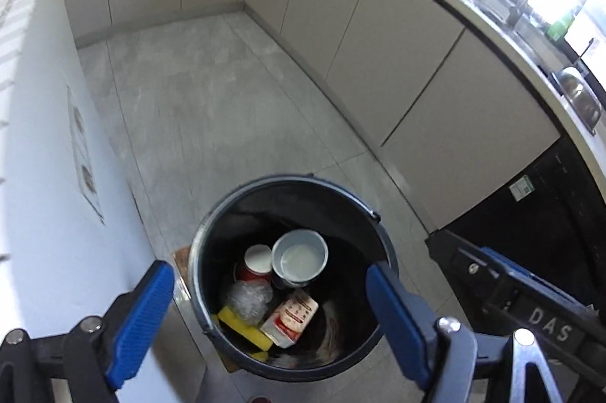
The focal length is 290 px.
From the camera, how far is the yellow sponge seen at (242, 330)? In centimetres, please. 42.6
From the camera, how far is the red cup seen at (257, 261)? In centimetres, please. 45.4
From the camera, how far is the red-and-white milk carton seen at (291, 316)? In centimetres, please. 43.3
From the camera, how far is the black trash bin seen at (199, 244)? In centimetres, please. 29.8
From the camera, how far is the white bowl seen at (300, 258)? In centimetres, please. 43.5
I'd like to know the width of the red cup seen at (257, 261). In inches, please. 2.1
